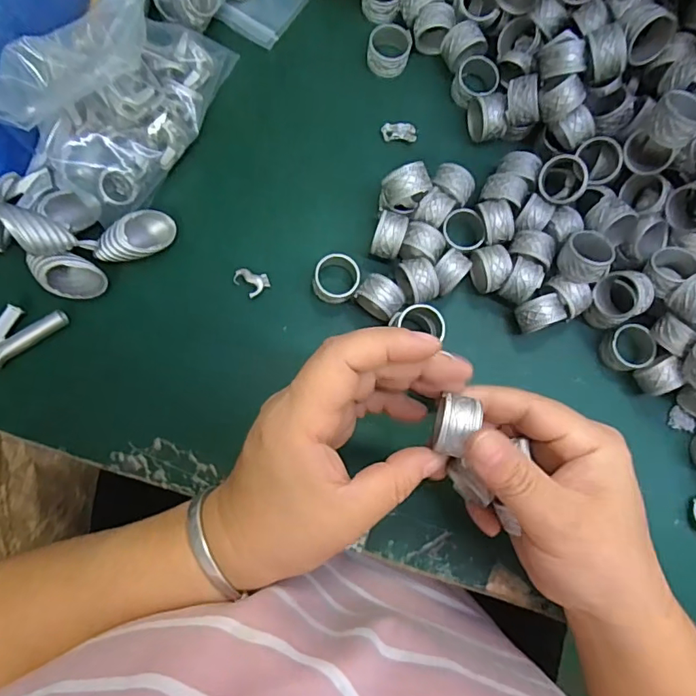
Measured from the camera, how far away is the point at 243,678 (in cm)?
17.4

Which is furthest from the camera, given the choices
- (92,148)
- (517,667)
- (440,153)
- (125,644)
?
(440,153)

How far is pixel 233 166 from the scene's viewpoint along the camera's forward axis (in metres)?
0.33

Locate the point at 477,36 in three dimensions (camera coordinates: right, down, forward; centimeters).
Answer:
(8.2, -19.8, 32.0)

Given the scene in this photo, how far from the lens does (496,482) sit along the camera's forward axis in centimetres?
21.0

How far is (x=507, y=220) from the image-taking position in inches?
11.94

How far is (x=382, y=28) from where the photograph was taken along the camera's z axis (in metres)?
0.33

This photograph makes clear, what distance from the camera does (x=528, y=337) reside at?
31.7 cm

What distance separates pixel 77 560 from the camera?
222mm

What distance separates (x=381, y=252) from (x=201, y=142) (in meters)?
0.14

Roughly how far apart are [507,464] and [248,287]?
0.18 metres

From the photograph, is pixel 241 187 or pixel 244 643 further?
pixel 241 187

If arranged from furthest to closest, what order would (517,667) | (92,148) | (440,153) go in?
(440,153) → (92,148) → (517,667)

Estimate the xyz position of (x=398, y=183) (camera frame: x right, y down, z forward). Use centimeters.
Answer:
(2.9, -9.5, 29.2)

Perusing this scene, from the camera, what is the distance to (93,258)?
300mm

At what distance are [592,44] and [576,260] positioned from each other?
0.398 ft

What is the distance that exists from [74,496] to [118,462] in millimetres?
201

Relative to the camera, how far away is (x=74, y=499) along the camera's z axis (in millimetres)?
450

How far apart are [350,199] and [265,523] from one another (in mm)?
214

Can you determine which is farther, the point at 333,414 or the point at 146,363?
the point at 146,363

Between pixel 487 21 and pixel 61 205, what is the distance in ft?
0.96

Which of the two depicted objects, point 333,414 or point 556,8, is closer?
point 333,414

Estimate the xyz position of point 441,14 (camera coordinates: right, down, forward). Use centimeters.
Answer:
(6.1, -21.7, 32.7)
